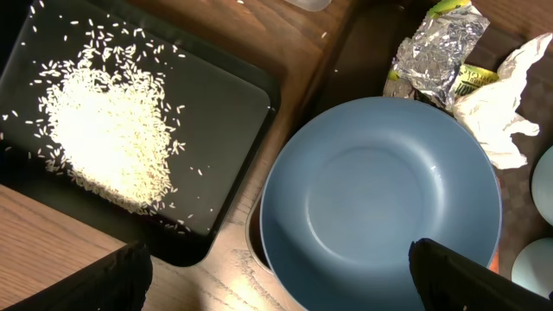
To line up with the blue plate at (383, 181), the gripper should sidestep right.
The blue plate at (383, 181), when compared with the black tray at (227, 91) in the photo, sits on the right.
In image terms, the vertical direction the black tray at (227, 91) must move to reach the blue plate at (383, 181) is down.
